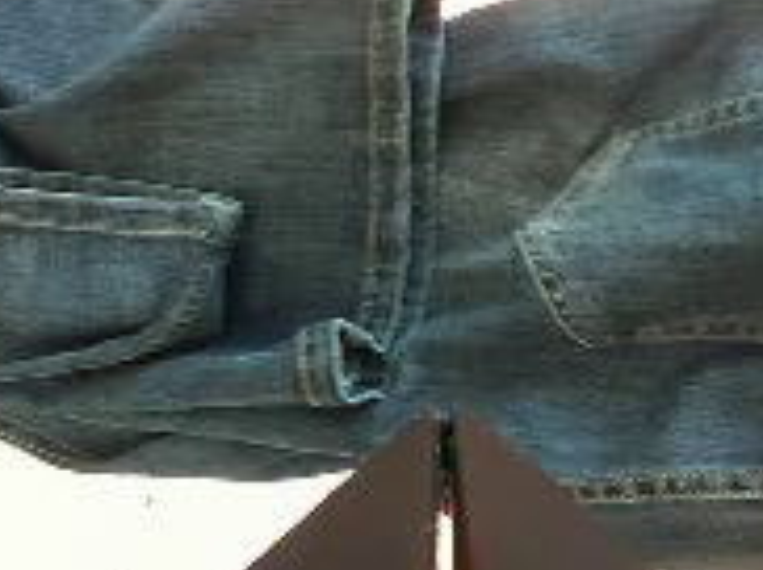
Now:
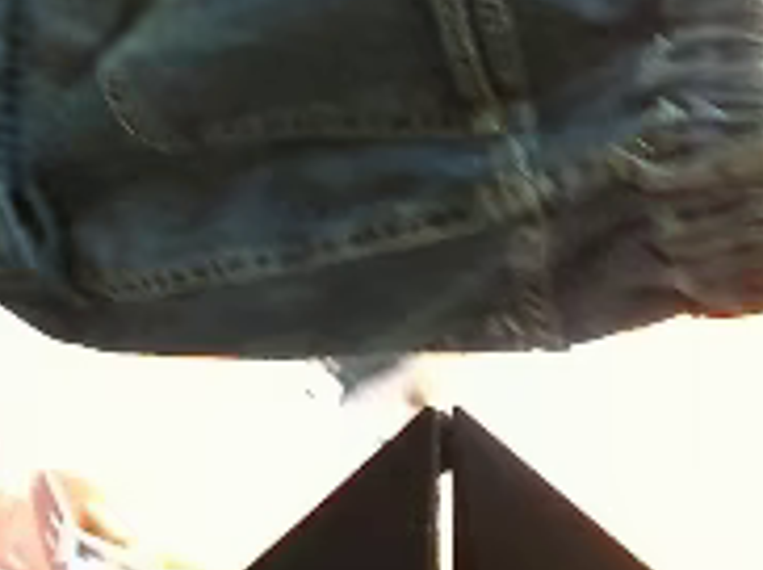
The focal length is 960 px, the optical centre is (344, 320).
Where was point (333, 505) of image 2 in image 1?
on the gripper
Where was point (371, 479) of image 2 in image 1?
on the gripper
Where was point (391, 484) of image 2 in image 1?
on the gripper
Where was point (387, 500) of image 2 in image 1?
on the gripper
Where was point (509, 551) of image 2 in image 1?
on the gripper
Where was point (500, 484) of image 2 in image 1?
on the gripper
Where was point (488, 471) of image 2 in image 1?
on the gripper
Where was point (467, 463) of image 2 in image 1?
on the gripper
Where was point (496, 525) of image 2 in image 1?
on the gripper
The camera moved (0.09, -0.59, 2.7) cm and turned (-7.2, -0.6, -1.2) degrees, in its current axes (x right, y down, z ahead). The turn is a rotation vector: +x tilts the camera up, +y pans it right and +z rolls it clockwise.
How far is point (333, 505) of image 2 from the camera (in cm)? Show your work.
In image 1: it moves with the camera, so can't triangulate
Estimated depth ≈ 12.1 cm
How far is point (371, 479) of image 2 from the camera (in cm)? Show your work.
In image 1: it moves with the camera, so can't triangulate
Estimated depth ≈ 12.9 cm
